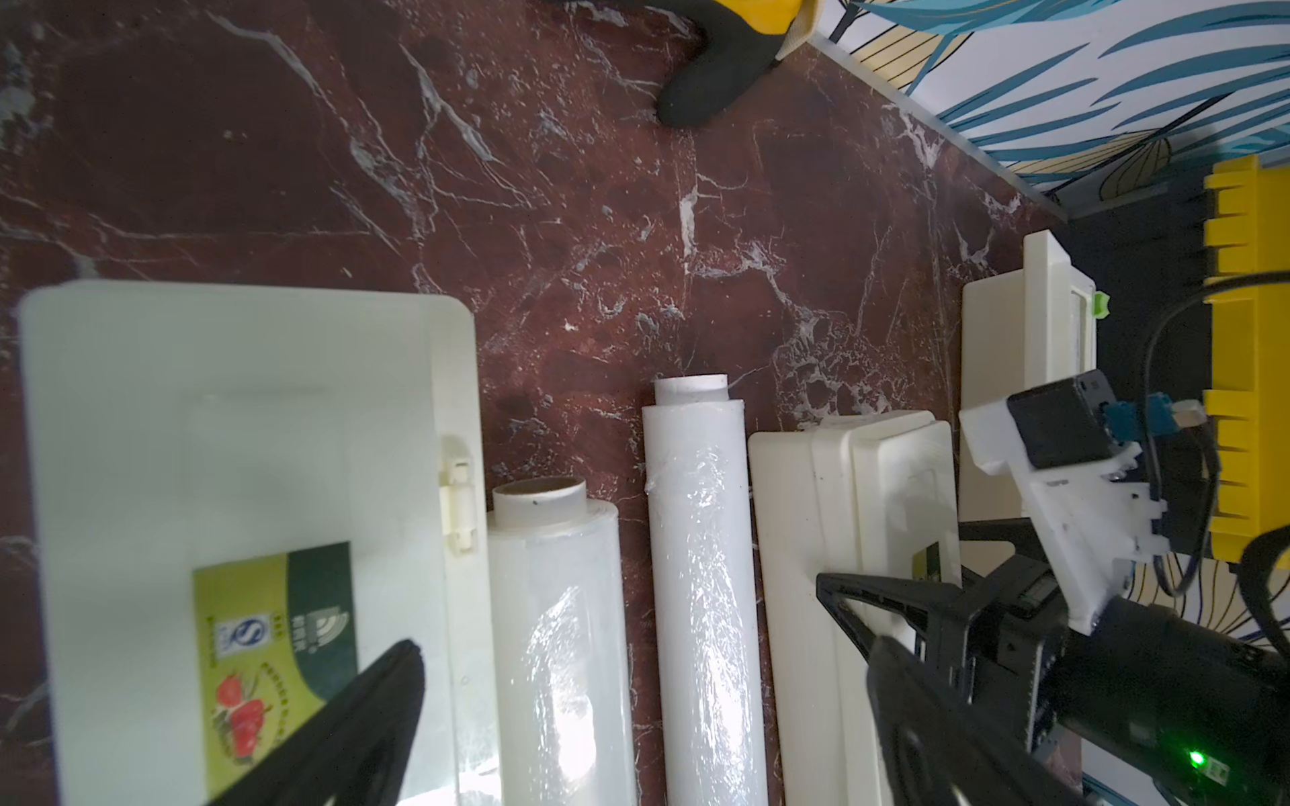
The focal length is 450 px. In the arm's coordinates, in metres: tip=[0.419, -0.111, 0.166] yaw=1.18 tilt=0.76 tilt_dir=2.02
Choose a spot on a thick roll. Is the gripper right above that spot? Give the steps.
Thick roll: pixel (559, 627)
Going straight down, the gripper lands at: (522, 562)
Gap right in the picture ≈ 0.014 m
Gap up in the picture ≈ -0.024 m
Picture right, in the arm's axes = (cos(yaw), sin(yaw)) = (cos(1.18), sin(1.18)) = (0.381, 0.925)
Picture up, in the arm's axes = (-sin(yaw), cos(yaw)) = (-0.925, 0.381)
Move = gap right × picture right + gap up × picture up = 0.014 × (0.381, 0.925) + (-0.024) × (-0.925, 0.381) = (0.028, 0.004) m
Target = tip + move = (0.419, -0.111) + (0.028, 0.004) = (0.447, -0.107) m
Distance to move = √(0.028² + 0.004²) = 0.028 m
Lined up (within 0.02 m)? 0.028 ≥ 0.02, so no
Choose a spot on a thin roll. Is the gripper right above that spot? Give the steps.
Thin roll: pixel (706, 559)
Going straight down, the gripper lands at: (522, 562)
Gap right in the picture ≈ 0.091 m
Gap up in the picture ≈ -0.012 m
Picture right, in the arm's axes = (cos(yaw), sin(yaw)) = (cos(1.18), sin(1.18)) = (0.381, 0.925)
Picture up, in the arm's axes = (-sin(yaw), cos(yaw)) = (-0.925, 0.381)
Move = gap right × picture right + gap up × picture up = 0.091 × (0.381, 0.925) + (-0.012) × (-0.925, 0.381) = (0.046, 0.080) m
Target = tip + move = (0.419, -0.111) + (0.046, 0.080) = (0.465, -0.031) m
Distance to move = √(0.046² + 0.080²) = 0.092 m
Lined up (within 0.02 m)? 0.092 ≥ 0.02, so no
